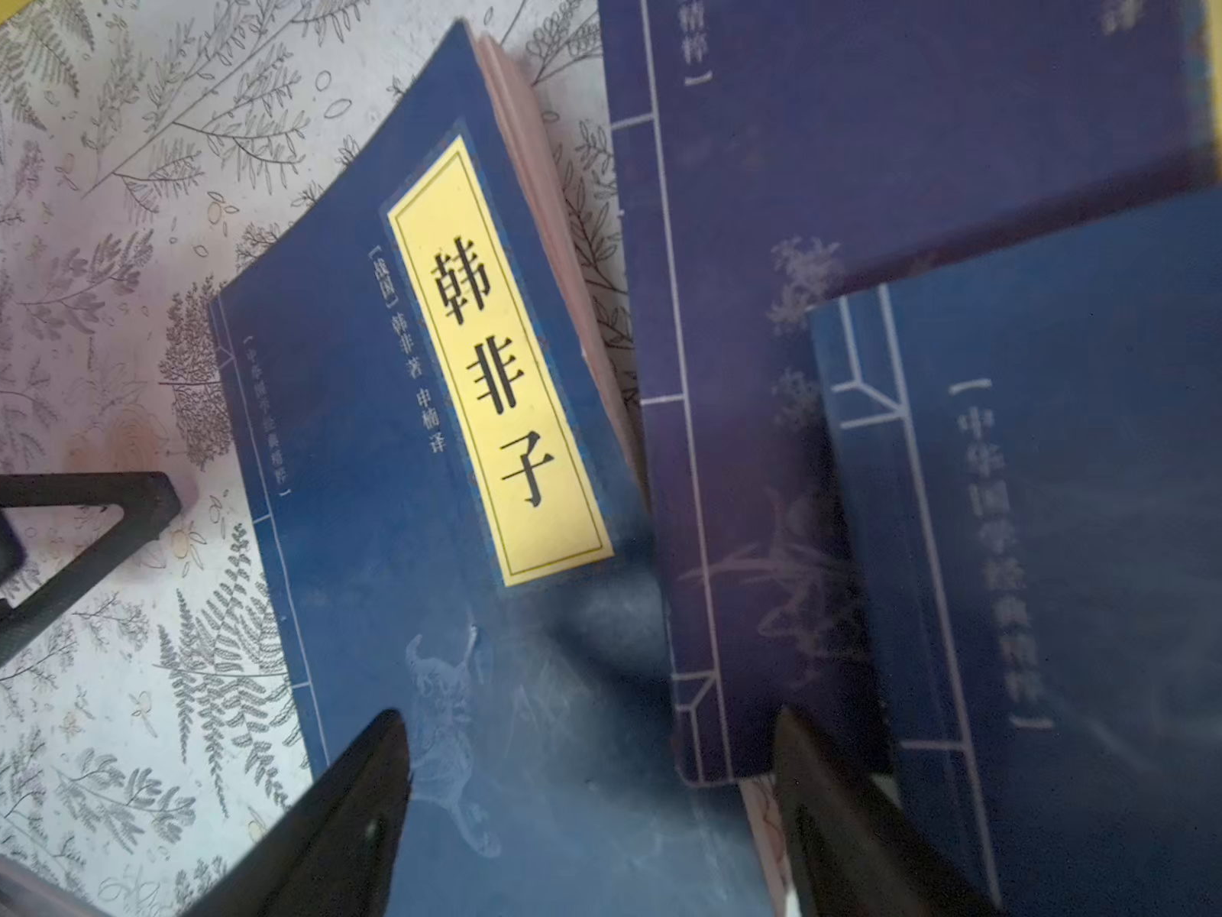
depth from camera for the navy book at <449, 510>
12.6 centimeters.
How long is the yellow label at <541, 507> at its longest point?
My estimate is 9.3 centimeters.
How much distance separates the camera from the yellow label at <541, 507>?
It's 11.5 centimeters away.
